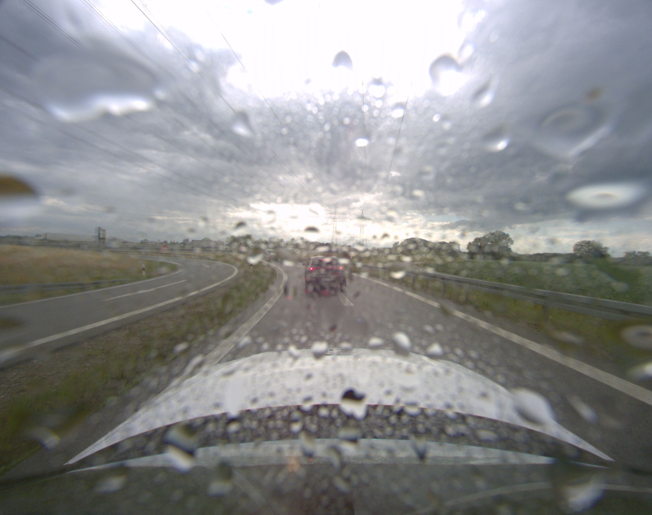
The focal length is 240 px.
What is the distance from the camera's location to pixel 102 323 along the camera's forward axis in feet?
17.6

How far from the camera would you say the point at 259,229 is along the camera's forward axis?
35539mm

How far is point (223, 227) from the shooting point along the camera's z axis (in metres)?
33.4

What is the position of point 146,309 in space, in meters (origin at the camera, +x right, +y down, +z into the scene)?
(-5.09, 1.46, 6.74)

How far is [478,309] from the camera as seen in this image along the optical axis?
6.52 m

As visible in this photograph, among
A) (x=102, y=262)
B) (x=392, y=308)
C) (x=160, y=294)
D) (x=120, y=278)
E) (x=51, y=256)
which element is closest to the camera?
(x=392, y=308)

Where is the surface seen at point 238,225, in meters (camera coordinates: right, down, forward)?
(-12.94, -4.29, 34.38)

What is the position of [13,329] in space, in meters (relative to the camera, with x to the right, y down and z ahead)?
(-6.70, 1.53, 5.16)

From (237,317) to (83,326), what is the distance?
10.1 feet

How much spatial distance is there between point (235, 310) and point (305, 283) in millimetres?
3093

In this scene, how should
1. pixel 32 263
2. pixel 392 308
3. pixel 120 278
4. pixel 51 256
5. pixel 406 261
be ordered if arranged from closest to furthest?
pixel 392 308 < pixel 120 278 < pixel 32 263 < pixel 51 256 < pixel 406 261

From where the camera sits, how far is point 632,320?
3530 millimetres

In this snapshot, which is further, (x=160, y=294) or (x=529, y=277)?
(x=529, y=277)

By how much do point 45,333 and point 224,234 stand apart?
100 ft

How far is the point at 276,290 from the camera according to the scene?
36.3ft

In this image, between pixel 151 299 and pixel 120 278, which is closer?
pixel 151 299

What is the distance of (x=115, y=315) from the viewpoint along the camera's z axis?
232 inches

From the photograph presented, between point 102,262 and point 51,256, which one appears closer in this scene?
point 51,256

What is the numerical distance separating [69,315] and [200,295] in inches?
134

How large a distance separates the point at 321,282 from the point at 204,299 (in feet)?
13.9

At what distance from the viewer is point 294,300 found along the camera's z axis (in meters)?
8.43

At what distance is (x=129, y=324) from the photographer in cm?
537

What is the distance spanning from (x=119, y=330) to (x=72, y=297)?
7569 mm
